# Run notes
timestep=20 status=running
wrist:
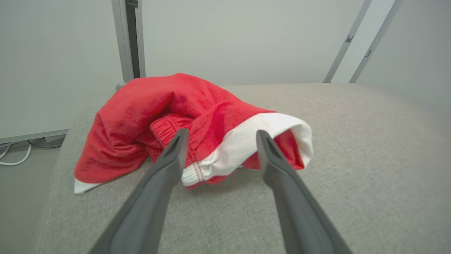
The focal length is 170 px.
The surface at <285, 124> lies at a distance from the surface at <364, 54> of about 107.4 centimeters.
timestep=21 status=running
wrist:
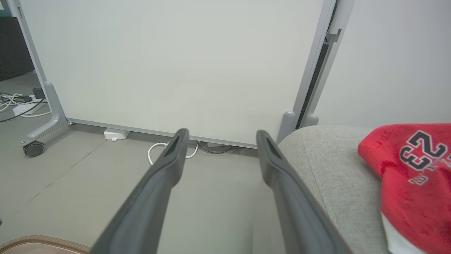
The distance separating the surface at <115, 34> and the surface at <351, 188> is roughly 70.4 centimeters.
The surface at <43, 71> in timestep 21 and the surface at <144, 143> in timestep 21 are 47.9 centimeters apart.
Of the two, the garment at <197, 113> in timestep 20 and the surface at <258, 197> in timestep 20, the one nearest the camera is the garment at <197, 113> in timestep 20.
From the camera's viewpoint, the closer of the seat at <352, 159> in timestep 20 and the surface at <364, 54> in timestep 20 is the seat at <352, 159> in timestep 20.
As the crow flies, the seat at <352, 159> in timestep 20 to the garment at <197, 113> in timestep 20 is 22.2 centimeters.
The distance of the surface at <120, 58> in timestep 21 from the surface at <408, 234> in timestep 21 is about 74.1 centimeters.
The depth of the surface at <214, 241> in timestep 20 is 13.7 centimeters.
